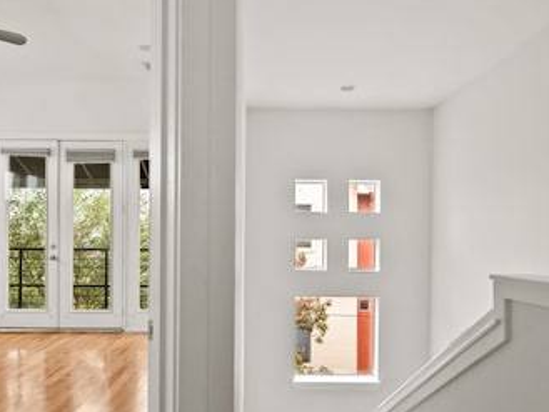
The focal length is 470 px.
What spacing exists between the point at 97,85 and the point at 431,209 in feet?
13.1

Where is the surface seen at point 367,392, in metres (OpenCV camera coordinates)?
(1.00, 2.00, 4.92)

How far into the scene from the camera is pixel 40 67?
4.90m

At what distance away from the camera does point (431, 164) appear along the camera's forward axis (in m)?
5.16

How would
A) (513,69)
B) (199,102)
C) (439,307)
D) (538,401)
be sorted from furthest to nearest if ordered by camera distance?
(439,307)
(513,69)
(538,401)
(199,102)

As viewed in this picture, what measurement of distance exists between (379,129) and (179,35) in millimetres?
4452

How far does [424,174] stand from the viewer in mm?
5171

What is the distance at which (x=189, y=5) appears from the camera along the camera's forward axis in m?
0.97

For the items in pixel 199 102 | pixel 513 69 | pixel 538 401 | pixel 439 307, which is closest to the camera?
pixel 199 102

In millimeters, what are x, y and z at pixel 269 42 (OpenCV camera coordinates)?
(-40, -1159, 3449)

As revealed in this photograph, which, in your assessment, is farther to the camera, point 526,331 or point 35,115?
point 35,115

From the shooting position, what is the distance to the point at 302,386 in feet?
16.2

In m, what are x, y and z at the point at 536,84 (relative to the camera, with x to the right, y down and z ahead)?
(1.74, -0.80, 3.24)

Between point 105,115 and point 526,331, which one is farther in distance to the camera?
point 105,115

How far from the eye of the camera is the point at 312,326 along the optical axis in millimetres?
5329

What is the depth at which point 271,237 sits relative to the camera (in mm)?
5098

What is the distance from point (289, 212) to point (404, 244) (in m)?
1.30

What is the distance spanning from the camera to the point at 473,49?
3544mm

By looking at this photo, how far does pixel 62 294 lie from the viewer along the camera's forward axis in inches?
205

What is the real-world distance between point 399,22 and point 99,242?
12.8 ft

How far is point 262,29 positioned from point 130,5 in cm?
111

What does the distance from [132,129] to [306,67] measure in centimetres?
239

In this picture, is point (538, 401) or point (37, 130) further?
point (37, 130)
